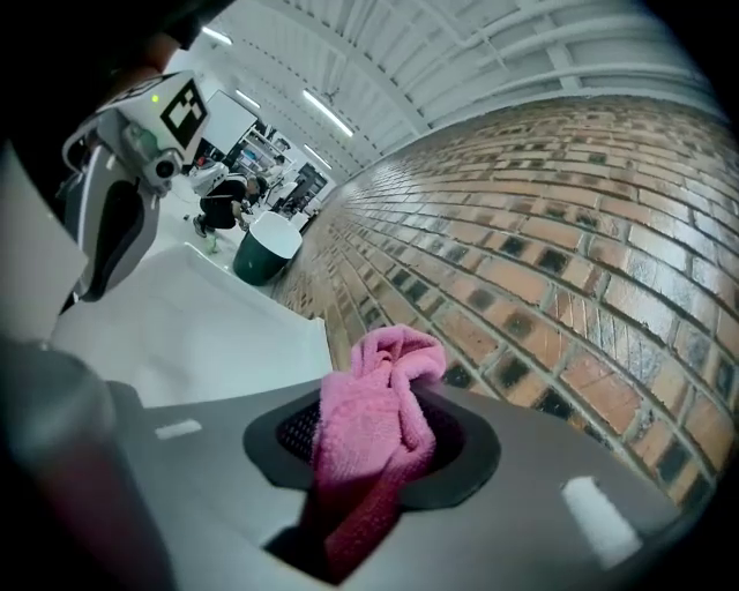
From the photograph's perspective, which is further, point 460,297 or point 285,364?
point 285,364

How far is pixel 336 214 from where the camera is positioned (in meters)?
1.916

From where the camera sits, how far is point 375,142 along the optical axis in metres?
2.883

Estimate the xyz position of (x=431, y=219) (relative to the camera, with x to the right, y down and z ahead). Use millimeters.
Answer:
(183, -223, 500)

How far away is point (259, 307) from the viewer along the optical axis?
474 mm

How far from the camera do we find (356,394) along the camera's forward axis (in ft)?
0.250

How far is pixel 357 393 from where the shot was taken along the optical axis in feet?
0.252

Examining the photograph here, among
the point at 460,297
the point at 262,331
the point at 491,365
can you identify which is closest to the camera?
the point at 491,365

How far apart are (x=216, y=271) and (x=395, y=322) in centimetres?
50.0

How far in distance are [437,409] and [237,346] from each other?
443 millimetres

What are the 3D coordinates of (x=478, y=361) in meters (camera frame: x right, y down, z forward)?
(0.153, 0.100, 0.218)

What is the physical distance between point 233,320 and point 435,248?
0.547m

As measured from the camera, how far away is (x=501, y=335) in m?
0.213

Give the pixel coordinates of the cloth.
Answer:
(377, 427)

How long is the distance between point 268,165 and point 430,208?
5855 millimetres

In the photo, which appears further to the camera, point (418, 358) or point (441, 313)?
point (441, 313)

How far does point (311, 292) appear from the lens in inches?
36.06

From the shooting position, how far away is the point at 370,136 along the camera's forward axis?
280.5 centimetres
